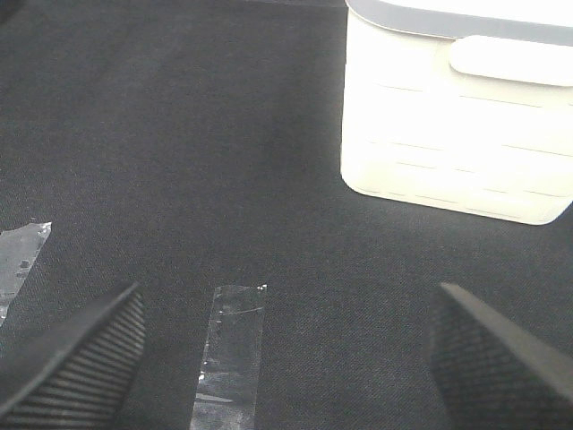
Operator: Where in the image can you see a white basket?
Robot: <457, 133>
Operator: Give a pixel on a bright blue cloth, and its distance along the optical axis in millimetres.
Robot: No bright blue cloth in this image.
